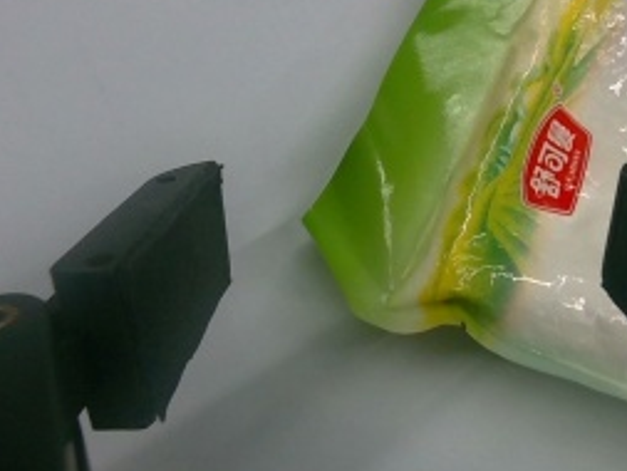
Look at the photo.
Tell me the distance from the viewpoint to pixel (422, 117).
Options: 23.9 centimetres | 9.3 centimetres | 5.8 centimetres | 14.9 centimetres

14.9 centimetres

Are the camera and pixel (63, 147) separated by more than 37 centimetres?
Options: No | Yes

No

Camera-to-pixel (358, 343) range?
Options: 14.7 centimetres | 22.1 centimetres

14.7 centimetres

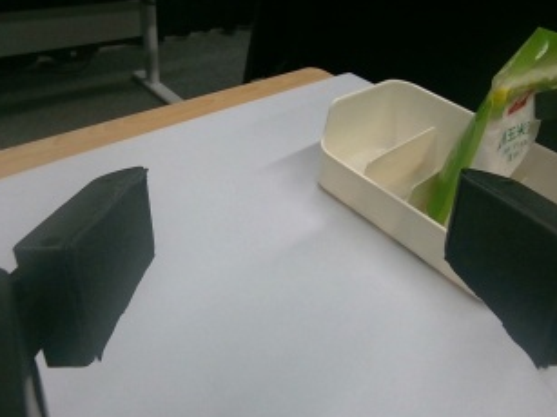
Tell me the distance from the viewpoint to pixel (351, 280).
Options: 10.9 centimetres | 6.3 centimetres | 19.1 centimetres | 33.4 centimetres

33.4 centimetres

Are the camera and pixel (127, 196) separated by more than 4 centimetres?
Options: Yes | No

Yes

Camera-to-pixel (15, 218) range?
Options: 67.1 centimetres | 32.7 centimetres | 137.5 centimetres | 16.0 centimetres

32.7 centimetres

